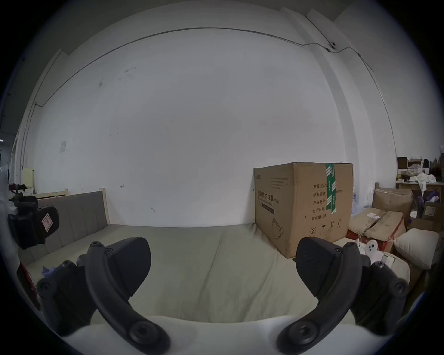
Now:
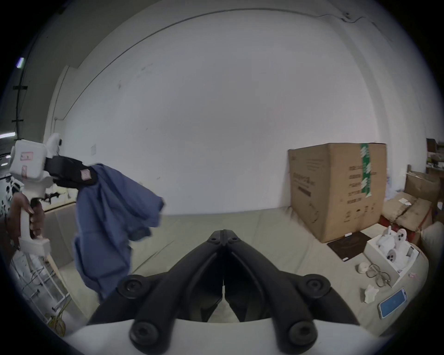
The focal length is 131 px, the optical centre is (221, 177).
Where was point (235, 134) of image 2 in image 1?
[203, 149]
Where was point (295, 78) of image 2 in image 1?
[269, 100]
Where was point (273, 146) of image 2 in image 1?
[239, 163]
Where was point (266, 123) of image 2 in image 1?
[235, 141]
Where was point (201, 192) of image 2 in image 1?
[164, 205]
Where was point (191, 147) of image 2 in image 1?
[158, 158]
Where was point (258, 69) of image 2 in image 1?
[235, 88]
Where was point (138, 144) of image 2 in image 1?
[107, 147]
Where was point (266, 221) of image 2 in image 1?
[229, 238]
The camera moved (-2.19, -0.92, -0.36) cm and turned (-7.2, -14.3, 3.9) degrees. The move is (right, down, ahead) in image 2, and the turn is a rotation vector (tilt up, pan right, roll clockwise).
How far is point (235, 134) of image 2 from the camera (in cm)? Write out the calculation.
Match in image 1: (203, 149)
Lens distortion: small
With the camera's turn undone = (203, 149) rotated by (7.2, 14.3, -3.9) degrees = (233, 132)
Parallax in x = 233 − 235 = -2 px, too small to triangulate
Estimated depth ≈ 109.2 cm
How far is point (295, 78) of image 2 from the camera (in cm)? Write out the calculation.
Match in image 1: (269, 100)
Lens distortion: too large to triangulate
Estimated depth ≈ 89.5 cm
